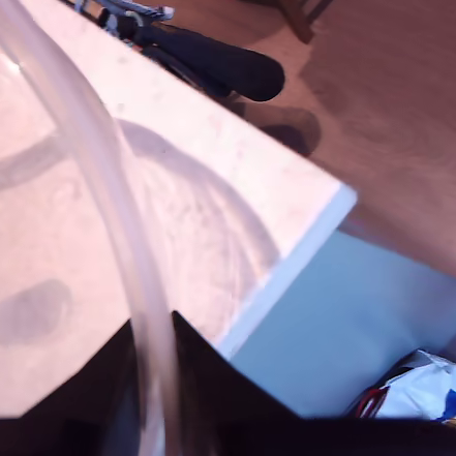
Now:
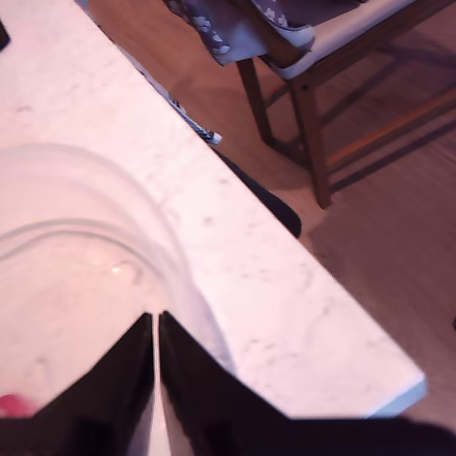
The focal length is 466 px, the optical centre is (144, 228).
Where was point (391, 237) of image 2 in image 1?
[383, 46]
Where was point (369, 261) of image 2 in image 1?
[368, 80]
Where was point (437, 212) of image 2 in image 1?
[424, 1]
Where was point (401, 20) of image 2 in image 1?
out of view
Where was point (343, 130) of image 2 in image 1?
out of view
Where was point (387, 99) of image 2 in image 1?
out of view
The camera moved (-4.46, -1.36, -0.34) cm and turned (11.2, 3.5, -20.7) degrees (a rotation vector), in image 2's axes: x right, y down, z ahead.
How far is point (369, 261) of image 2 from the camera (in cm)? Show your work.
Same point in image 1: (368, 80)
Lens distortion: small
Without the rotation = (368, 80) rotated by (-11.2, -3.5, 20.7) degrees = (349, 254)
Parallax in x = 349 - 369 = -20 px
Pixels from centre = 349 - 144 = 205 px
Depth = (focal length × move right - pixels from centre × move ahead) / parallax = (466 × (-4.46) - 205 × (-0.34)) / (-20) = (-2078.36 - (-69.7)) / (-20) = -2008.66 / (-20) = 100.4 cm
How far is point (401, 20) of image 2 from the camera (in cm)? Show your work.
Same point in image 1: out of view, so can't triangulate
Depth ≈ 75.6 cm
